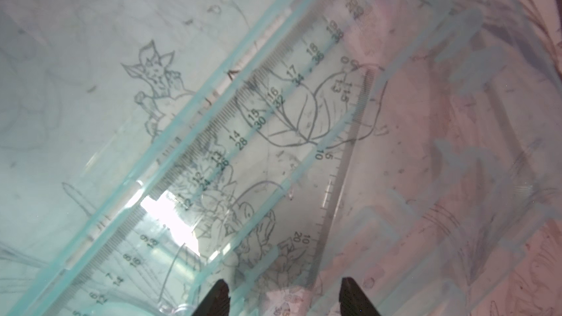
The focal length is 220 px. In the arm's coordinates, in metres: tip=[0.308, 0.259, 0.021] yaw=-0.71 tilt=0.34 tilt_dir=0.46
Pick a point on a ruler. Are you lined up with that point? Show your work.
Ruler: pixel (210, 212)
Going straight down, the gripper lands at: (283, 276)
Error right in the image ≈ -0.032 m
Error up in the image ≈ 0.032 m
Image right, in the arm's axes = (cos(yaw), sin(yaw)) = (cos(-0.71), sin(-0.71)) = (0.758, -0.652)
Image up, in the arm's axes = (-sin(yaw), cos(yaw)) = (0.652, 0.758)
Move = error right · image right + error up · image up = -0.032 · (0.758, -0.652) + 0.032 · (0.652, 0.758) = (-0.003, 0.045) m
New position = tip + move = (0.308, 0.259) + (-0.003, 0.045) = (0.305, 0.304) m
Length of the move = √((-0.003)² + 0.045²) = 0.045 m
Lined up (within 0.02 m)? 0.045 ≥ 0.02, so no
